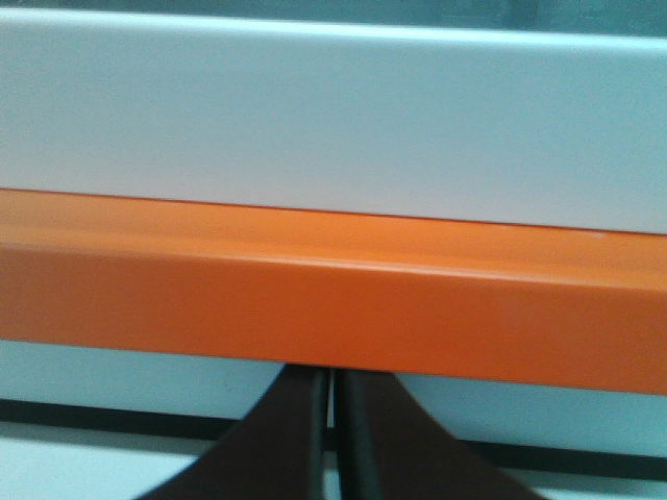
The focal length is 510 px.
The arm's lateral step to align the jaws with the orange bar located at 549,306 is 0.036 m right.
